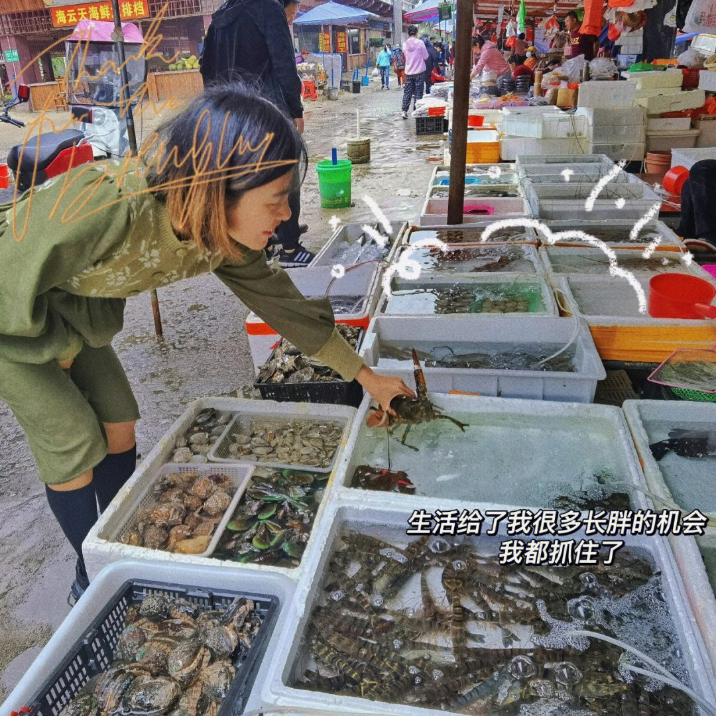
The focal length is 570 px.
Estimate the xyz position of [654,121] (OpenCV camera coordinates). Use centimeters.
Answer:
(321, -256, 617)

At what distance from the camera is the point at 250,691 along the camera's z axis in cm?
117

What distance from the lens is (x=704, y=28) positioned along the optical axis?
15.2 feet

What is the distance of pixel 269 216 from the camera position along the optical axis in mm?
1300

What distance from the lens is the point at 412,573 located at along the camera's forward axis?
4.69 feet

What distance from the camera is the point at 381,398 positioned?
182 centimetres

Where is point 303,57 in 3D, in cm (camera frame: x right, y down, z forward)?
(-230, -1278, 2419)

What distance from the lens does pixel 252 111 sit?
1207mm

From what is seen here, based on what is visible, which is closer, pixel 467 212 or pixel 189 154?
pixel 189 154

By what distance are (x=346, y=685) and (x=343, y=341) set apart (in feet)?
3.23

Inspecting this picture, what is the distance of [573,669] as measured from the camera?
1.18 m

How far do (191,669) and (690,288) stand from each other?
7.42 ft

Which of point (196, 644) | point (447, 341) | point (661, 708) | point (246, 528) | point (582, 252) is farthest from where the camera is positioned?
point (582, 252)

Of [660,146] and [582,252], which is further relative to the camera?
[660,146]

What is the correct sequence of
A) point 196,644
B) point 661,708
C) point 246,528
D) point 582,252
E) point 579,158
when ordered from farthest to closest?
point 579,158, point 582,252, point 246,528, point 196,644, point 661,708

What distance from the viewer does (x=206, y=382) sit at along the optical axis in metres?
3.34

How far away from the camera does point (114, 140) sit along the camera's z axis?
4031mm

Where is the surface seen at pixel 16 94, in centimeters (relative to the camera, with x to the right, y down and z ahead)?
(-146, -113, 243)

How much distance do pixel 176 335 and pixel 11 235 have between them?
2.78 meters

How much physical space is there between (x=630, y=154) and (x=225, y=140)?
6.20m

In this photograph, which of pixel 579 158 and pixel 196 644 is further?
pixel 579 158

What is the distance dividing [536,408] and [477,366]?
46 centimetres

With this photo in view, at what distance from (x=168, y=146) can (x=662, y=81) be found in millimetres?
6732
